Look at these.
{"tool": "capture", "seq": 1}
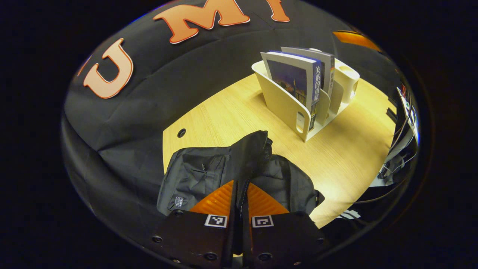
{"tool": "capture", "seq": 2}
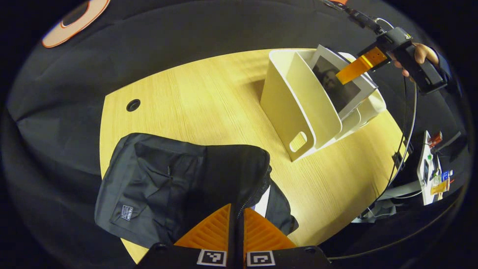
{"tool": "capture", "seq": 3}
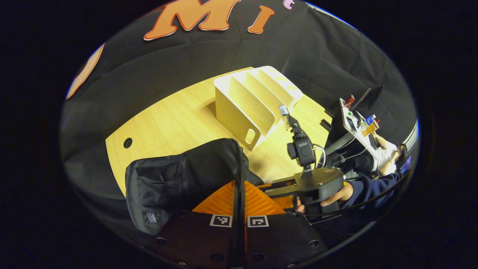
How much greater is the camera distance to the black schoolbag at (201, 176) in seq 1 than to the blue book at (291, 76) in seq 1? 8.9cm.
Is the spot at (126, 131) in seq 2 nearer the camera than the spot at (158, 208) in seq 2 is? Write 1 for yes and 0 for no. 0
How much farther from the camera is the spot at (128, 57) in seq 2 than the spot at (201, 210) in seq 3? 27.9cm.
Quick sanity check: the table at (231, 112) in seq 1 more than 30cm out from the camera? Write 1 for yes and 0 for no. 1
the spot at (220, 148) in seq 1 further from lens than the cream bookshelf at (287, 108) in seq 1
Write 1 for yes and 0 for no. 1
